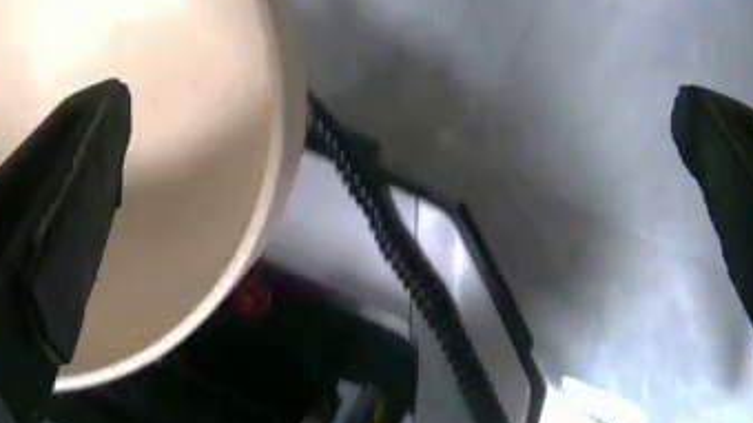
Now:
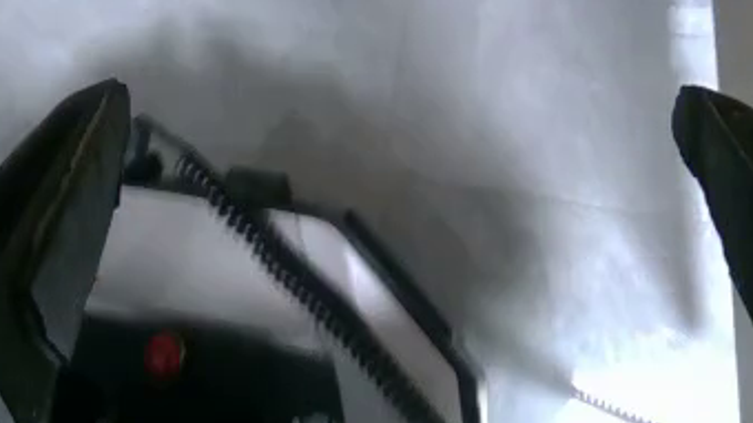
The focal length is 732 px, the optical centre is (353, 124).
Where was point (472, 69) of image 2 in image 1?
[586, 86]
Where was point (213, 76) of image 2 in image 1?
[323, 25]
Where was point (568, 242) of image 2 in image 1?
[634, 276]
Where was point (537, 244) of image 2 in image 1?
[603, 270]
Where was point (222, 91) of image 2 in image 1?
[328, 42]
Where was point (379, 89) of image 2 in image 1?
[487, 81]
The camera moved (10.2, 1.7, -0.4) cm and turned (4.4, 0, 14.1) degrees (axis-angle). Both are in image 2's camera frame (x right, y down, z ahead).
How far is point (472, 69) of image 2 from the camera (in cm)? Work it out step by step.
In image 1: (586, 86)
Lens distortion: small
With the camera's turn undone = (586, 86) rotated by (-4.4, 0, -14.1) degrees = (576, 86)
Shift in x = 576 − 472 = 104 px
Pixels from centre = 576 − 353 = 223 px
Depth = (focal length × move right − pixels from centre × move ahead) / shift = (732 × 10.2 − 223 × (-0.4)) / 104 = (7466.4 − (-89.2)) / 104 = 7555.6 / 104 = 72.7 cm
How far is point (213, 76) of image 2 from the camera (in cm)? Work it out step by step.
In image 1: (323, 25)
Lens distortion: small
With the camera's turn undone = (323, 25) rotated by (-4.4, 0, -14.1) degrees = (307, 91)
Shift in x = 307 − 213 = 94 px
Pixels from centre = 307 − 353 = -46 px
Depth = (focal length × move right − pixels from centre × move ahead) / shift = (732 × 10.2 − (-46) × (-0.4)) / 94 = (7466.4 − 18.4) / 94 = 7448 / 94 = 79.2 cm
